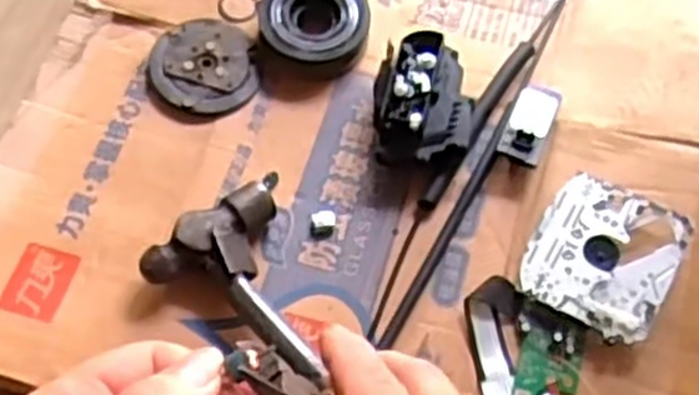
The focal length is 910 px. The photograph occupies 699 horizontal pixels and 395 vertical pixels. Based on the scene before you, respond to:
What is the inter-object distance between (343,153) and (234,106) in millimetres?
111

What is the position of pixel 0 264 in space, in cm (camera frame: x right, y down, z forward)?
(-28.7, 5.5, 75.9)

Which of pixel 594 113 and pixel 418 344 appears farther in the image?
pixel 594 113

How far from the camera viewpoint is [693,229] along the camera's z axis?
2.431 ft

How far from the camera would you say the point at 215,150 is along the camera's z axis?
820 mm

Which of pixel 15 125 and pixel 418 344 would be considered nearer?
pixel 418 344

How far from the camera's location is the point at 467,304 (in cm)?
74.5

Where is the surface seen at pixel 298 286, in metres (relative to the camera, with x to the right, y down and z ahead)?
(-0.042, 0.075, 0.763)

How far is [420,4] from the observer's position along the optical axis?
89.6 cm

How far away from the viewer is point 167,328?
0.736 metres

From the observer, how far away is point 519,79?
0.837 metres

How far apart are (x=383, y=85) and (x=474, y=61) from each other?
0.335 feet

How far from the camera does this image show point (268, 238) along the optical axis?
0.784 m

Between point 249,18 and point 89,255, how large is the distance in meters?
0.274

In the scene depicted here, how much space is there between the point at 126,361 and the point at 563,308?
50.9 cm

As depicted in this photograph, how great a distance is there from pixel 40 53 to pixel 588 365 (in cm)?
58.6

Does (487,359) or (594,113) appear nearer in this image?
(487,359)

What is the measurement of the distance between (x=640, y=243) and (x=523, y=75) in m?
0.195

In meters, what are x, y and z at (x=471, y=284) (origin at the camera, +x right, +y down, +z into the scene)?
(0.101, 0.072, 0.753)

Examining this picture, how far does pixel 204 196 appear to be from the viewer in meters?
0.798

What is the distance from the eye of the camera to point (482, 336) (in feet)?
2.408
